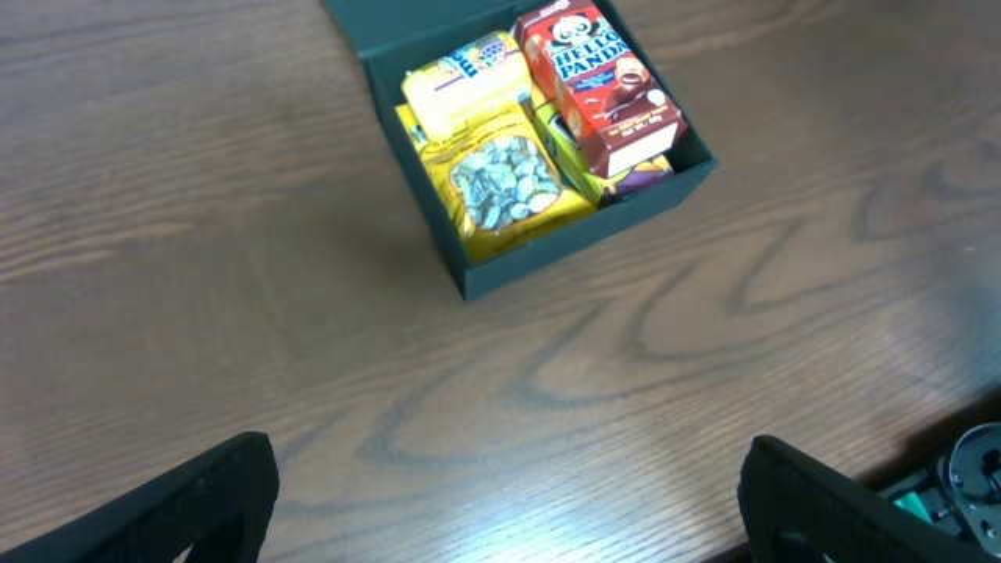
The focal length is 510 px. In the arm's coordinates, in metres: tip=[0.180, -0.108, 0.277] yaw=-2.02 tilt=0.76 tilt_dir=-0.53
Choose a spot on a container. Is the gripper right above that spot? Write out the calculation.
Container: at (516, 257)
Where the gripper would land: (470, 446)
Gap right in the picture ≈ 0.025 m
Gap up in the picture ≈ 0.122 m
Picture right, in the arm's axes = (cos(yaw), sin(yaw)) = (cos(-2.02), sin(-2.02)) = (-0.434, -0.901)
Picture up, in the arm's axes = (-sin(yaw), cos(yaw)) = (0.901, -0.434)
Move = gap right * picture right + gap up * picture up = 0.025 * (-0.434, -0.901) + 0.122 * (0.901, -0.434) = (0.099, -0.075) m
New position = tip + move = (0.180, -0.108) + (0.099, -0.075) = (0.279, -0.183) m
Length of the move = sqrt(0.099^2 + (-0.075)^2) = 0.124 m
Lined up (within 0.02 m)? 0.124 >= 0.02, so no
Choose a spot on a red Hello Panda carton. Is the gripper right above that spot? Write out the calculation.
Red Hello Panda carton: at (595, 78)
Where the gripper would land: (470, 446)
Gap right in the picture ≈ 0.077 m
Gap up in the picture ≈ 0.249 m
Picture right, in the arm's axes = (cos(yaw), sin(yaw)) = (cos(-2.02), sin(-2.02)) = (-0.434, -0.901)
Picture up, in the arm's axes = (-sin(yaw), cos(yaw)) = (0.901, -0.434)
Move = gap right * picture right + gap up * picture up = 0.077 * (-0.434, -0.901) + 0.249 * (0.901, -0.434) = (0.191, -0.177) m
New position = tip + move = (0.180, -0.108) + (0.191, -0.177) = (0.371, -0.285) m
Length of the move = sqrt(0.191^2 + (-0.177)^2) = 0.260 m
Lined up (within 0.02 m)? 0.260 >= 0.02, so no
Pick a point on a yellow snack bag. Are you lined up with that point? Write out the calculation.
Yellow snack bag: at (501, 179)
Where the gripper would land: (470, 446)
Gap right in the picture ≈ 0.017 m
Gap up in the picture ≈ 0.198 m
Picture right, in the arm's axes = (cos(yaw), sin(yaw)) = (cos(-2.02), sin(-2.02)) = (-0.434, -0.901)
Picture up, in the arm's axes = (-sin(yaw), cos(yaw)) = (0.901, -0.434)
Move = gap right * picture right + gap up * picture up = 0.017 * (-0.434, -0.901) + 0.198 * (0.901, -0.434) = (0.171, -0.101) m
New position = tip + move = (0.180, -0.108) + (0.171, -0.101) = (0.351, -0.209) m
Length of the move = sqrt(0.171^2 + (-0.101)^2) = 0.199 m
Lined up (within 0.02 m)? 0.199 >= 0.02, so no
